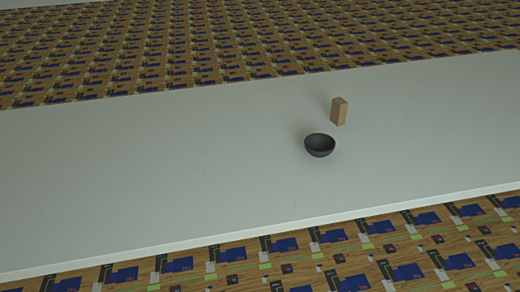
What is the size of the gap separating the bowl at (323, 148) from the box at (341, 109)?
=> 93 millimeters
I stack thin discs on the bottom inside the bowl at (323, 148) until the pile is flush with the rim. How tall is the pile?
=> 34 millimeters
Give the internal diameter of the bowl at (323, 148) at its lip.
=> 76 millimeters
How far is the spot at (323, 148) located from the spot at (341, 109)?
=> 130 millimeters
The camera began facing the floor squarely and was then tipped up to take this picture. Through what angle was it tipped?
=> 51°
